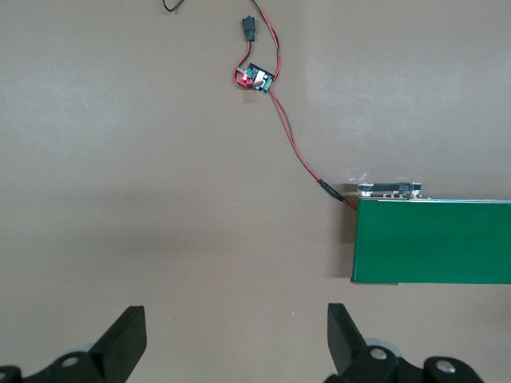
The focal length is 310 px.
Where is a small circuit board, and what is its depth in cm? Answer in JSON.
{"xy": [256, 76], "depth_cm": 54.1}
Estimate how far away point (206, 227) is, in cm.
59.9
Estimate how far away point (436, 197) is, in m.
0.591
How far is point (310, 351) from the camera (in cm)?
64.6
